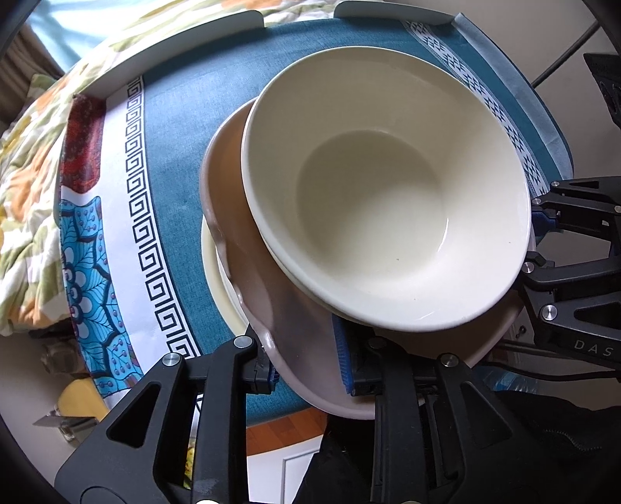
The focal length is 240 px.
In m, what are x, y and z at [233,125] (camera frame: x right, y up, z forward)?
(-0.033, 0.048, 0.088)

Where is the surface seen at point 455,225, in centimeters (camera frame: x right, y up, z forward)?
(7.2, 0.8, 10.3)

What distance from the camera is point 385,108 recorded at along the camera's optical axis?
0.341 ft

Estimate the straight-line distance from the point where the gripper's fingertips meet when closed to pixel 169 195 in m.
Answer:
0.144

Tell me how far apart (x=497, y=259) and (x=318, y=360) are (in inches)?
3.15

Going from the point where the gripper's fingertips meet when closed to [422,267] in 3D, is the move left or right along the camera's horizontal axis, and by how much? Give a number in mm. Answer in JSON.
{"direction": "right", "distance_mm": 52}

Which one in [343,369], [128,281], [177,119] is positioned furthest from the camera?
[177,119]

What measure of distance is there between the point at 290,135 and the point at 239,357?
0.090 metres

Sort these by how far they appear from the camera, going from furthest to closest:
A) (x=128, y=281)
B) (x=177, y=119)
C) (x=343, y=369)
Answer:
(x=177, y=119), (x=128, y=281), (x=343, y=369)

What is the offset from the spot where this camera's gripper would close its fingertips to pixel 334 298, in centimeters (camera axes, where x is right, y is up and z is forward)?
(0.6, 2.0, -7.0)

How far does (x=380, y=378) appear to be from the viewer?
0.213 ft

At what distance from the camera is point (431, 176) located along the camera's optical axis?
0.366ft

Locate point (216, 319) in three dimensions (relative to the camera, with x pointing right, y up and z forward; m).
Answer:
(-0.068, -0.057, 0.155)

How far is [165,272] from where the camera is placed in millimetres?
158

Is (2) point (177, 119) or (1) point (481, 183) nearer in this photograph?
(1) point (481, 183)

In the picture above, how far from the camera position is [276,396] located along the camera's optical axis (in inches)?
5.74

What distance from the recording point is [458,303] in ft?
0.224

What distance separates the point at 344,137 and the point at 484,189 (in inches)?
2.93

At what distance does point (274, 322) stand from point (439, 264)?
78mm

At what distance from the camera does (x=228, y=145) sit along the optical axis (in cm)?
8.7

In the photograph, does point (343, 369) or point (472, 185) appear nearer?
point (343, 369)

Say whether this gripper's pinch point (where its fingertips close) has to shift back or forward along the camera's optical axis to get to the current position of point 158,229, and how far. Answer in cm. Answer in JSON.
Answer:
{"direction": "forward", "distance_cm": 3.4}

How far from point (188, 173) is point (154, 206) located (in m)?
0.041

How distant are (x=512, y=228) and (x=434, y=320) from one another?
0.179 ft

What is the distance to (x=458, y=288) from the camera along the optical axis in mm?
79

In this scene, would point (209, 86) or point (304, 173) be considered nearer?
point (304, 173)

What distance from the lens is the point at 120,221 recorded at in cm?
16.2
